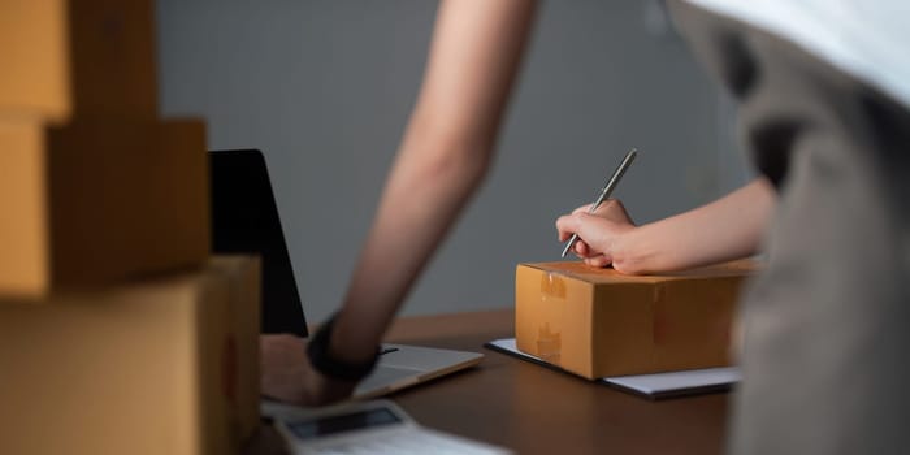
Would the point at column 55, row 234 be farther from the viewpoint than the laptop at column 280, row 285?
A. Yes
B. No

B. No

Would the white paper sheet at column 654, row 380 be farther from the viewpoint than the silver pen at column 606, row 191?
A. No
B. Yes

A. No

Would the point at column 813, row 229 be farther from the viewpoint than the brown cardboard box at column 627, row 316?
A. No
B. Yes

A. No

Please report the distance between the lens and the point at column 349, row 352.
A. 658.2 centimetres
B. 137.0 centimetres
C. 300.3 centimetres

B. 137.0 centimetres

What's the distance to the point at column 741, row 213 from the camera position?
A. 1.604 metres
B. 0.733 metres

A. 1.604 metres

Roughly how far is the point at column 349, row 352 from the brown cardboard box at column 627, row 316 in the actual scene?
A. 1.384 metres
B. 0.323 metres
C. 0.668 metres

B. 0.323 metres

